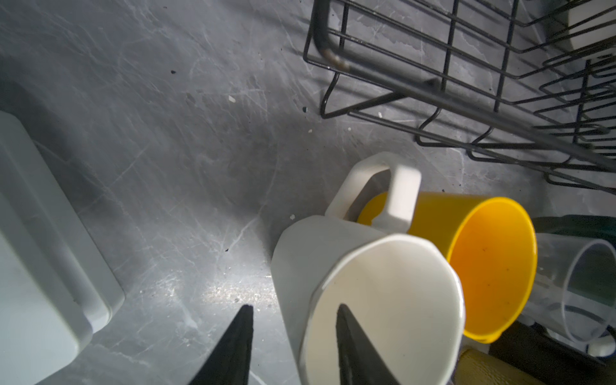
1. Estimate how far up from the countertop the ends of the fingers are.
0.097 meters.
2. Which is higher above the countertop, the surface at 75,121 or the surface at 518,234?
The surface at 518,234.
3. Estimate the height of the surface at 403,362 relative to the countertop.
0.095 meters.
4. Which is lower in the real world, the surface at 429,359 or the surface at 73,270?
The surface at 73,270.
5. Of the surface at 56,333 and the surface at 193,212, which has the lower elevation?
The surface at 193,212.
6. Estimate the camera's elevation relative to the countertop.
0.184 meters.
